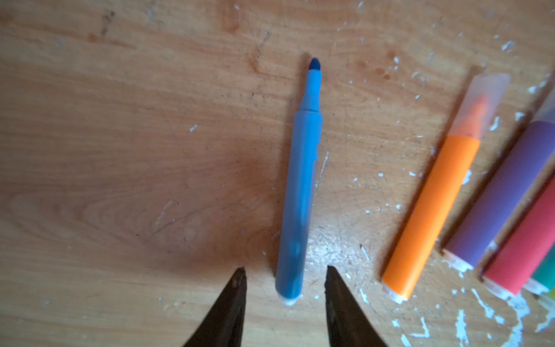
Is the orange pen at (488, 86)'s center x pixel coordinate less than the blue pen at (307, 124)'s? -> no
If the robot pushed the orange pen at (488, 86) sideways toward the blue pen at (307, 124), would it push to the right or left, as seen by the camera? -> left
